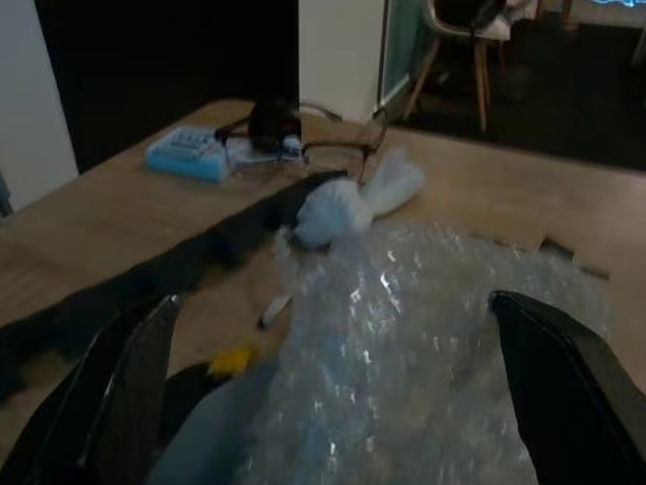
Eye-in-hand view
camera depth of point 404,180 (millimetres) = 438
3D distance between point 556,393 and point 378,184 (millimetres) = 347
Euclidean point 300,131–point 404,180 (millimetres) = 144
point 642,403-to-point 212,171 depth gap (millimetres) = 415
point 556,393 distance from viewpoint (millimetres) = 86
